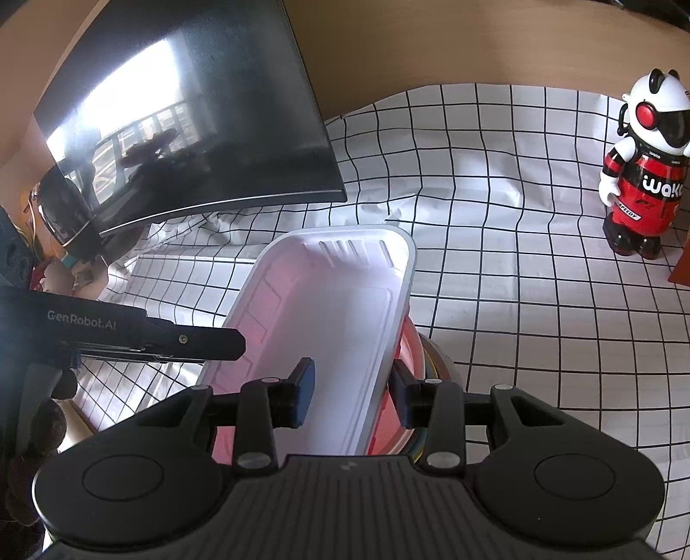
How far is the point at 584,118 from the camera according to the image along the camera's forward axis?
0.31m

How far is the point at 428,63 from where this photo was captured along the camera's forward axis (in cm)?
34.0

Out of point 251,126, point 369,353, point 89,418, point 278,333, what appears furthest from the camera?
point 89,418

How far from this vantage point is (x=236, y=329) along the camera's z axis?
17.8cm

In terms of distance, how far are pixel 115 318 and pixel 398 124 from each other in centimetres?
42.7

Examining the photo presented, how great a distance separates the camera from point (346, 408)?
0.16 metres

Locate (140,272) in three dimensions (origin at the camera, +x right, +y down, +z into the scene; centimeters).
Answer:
(-42.3, -3.9, 55.5)

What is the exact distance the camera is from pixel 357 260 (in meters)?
0.20

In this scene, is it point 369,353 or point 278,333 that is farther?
point 278,333

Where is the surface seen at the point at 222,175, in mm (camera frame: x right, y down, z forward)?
(-187, -172, 430)

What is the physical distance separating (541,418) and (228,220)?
592 millimetres

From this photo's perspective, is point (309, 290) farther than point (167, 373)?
No

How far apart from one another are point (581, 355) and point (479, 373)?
0.385ft

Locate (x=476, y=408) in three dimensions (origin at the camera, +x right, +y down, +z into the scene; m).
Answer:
(0.037, 0.034, 0.083)

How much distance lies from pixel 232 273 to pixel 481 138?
0.40 meters

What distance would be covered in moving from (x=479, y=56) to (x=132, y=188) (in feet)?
2.13

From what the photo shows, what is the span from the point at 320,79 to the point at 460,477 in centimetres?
49.1

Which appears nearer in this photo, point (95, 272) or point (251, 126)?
point (251, 126)

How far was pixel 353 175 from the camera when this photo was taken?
46.9cm

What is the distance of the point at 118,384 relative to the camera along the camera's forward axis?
44.1 centimetres

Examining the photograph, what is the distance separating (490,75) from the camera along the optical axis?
1.059 feet

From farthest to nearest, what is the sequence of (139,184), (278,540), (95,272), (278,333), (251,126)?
(95,272), (139,184), (251,126), (278,333), (278,540)

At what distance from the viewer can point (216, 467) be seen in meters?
0.05
